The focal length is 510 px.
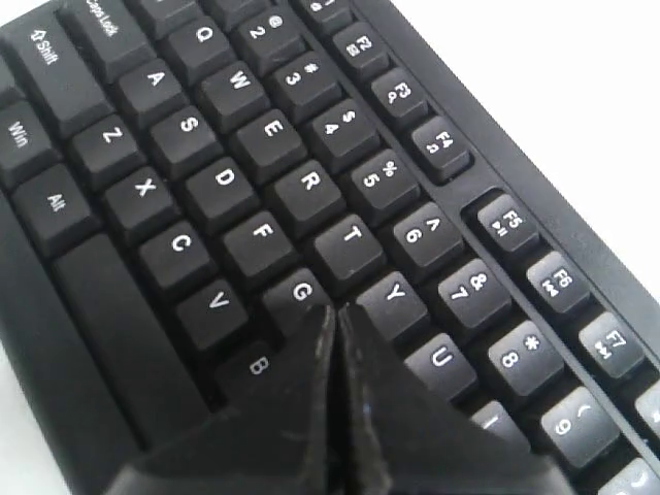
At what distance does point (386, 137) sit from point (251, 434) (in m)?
0.098

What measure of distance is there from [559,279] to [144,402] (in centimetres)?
10.5

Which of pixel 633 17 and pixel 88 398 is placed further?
pixel 633 17

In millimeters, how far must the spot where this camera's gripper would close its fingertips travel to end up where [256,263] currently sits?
33

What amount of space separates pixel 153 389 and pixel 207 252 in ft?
0.115

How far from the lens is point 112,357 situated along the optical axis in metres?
0.124

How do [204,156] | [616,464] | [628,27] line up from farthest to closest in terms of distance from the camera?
[628,27]
[204,156]
[616,464]

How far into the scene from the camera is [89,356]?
126 mm

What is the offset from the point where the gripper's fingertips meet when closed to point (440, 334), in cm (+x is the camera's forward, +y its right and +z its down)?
(0.4, 2.6, -0.7)

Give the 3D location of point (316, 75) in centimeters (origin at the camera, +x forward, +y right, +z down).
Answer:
(14.6, -0.4, -4.3)

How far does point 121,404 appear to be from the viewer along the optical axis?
123 millimetres

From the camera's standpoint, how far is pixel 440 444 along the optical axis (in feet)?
0.198

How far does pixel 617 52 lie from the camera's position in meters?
0.182

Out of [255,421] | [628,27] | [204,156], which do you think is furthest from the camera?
[628,27]

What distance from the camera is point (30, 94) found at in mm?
148

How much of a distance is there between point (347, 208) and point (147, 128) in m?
0.060

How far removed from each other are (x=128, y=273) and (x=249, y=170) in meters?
0.041

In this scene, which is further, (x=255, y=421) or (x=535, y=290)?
(x=535, y=290)

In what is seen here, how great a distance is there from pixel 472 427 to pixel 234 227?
0.085 meters

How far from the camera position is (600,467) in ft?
0.382

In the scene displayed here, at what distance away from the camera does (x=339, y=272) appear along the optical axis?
0.423ft

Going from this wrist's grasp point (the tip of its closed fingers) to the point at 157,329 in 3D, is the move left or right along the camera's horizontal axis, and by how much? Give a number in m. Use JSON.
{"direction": "left", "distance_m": 0.044}

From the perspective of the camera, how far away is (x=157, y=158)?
0.460ft

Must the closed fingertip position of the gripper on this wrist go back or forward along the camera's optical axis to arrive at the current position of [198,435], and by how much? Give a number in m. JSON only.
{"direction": "back", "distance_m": 0.057}

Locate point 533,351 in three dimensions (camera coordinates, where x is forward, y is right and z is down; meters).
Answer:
(0.123, 0.049, 0.030)

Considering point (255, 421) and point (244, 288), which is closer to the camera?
point (255, 421)

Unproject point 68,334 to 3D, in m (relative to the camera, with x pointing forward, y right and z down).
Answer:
(0.128, -0.065, 0.027)
